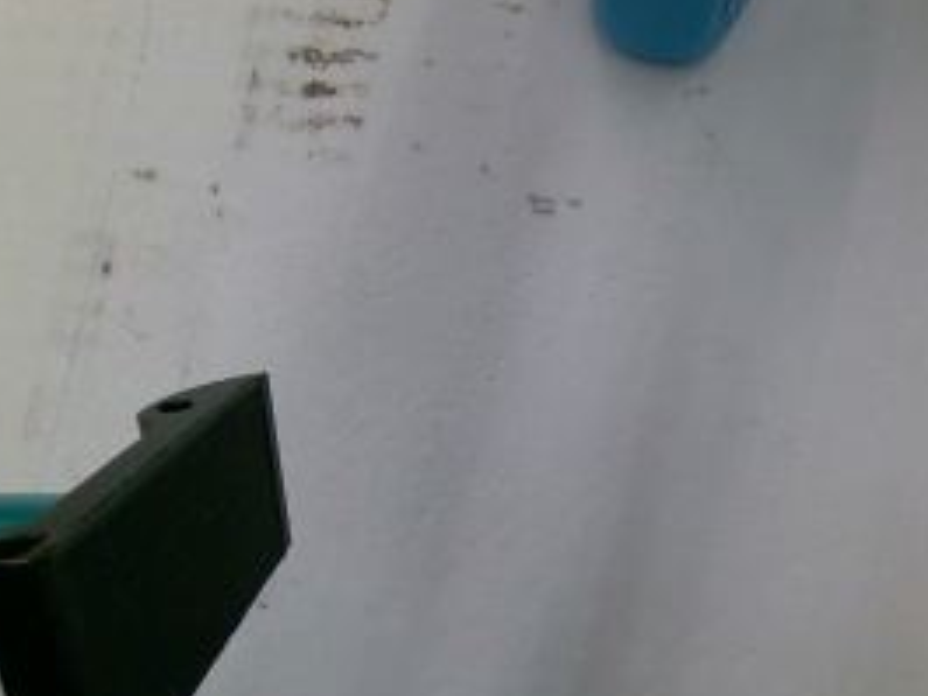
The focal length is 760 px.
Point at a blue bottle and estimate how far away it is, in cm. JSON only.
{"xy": [670, 8], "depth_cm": 20.8}
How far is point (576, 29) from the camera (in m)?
0.236
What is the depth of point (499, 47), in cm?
23.6
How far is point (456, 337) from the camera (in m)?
0.228
